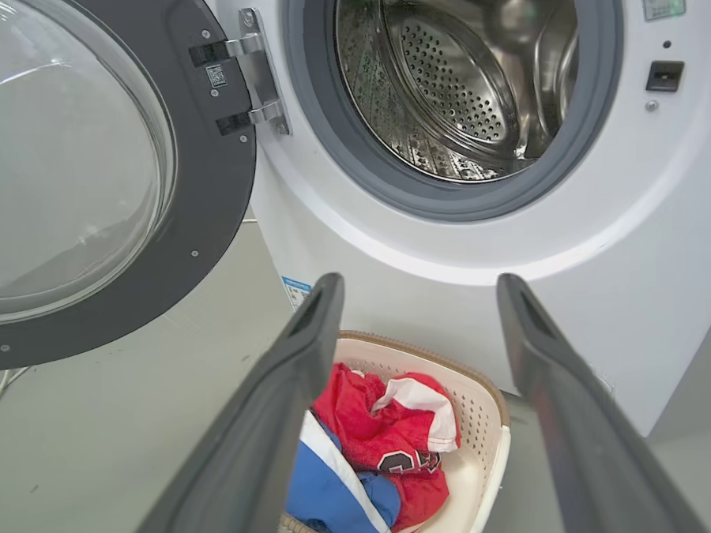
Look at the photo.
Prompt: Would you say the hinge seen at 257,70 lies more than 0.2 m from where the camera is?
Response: yes

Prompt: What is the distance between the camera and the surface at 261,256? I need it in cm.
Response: 105.3 cm

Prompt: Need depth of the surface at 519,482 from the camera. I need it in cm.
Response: 49.4 cm

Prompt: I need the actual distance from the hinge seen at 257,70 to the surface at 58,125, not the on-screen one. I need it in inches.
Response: 7.8 in

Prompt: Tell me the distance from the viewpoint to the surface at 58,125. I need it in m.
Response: 0.374 m

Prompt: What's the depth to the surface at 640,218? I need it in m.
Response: 0.312 m

